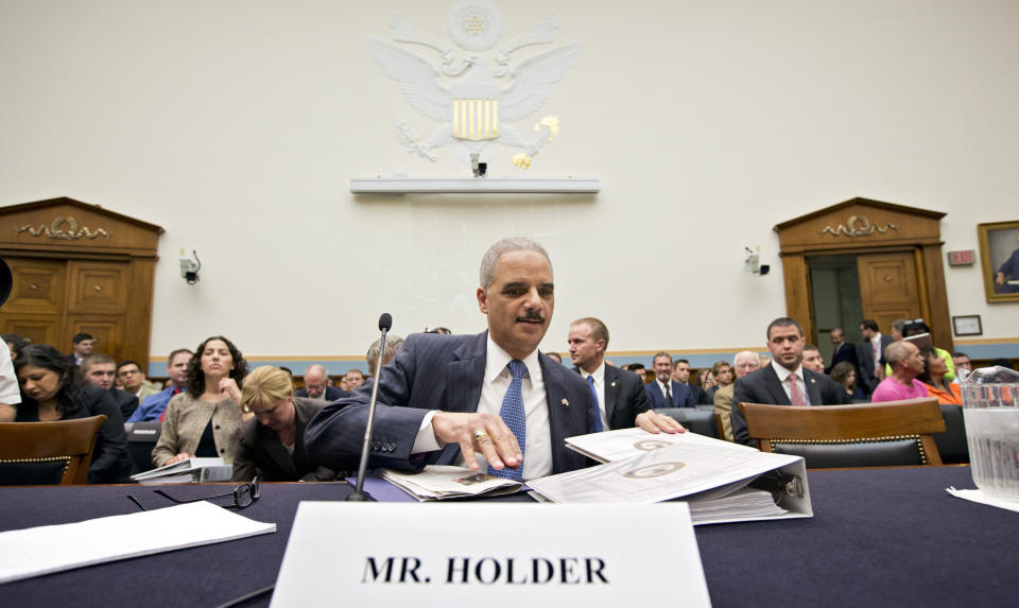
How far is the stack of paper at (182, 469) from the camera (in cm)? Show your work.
Edges: (131, 476), (232, 473)
True size across the line of sight ≈ 32.1 cm
Apparent size = √((232 − 131)² + (476 − 473)²) = 101 px
Focal length ≈ 530 px
Depth = focal length × true size ÷ apparent size = 530 × 32.1 ÷ 101 = 168.4 cm
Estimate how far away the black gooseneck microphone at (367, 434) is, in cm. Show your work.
Edges: (384, 312), (357, 501)
True size across the line of sight ≈ 33.2 cm
Apparent size = √((384 − 357)² + (501 − 312)²) = 191 px
Depth = focal length × true size ÷ apparent size = 530 × 33.2 ÷ 191 = 92.1 cm
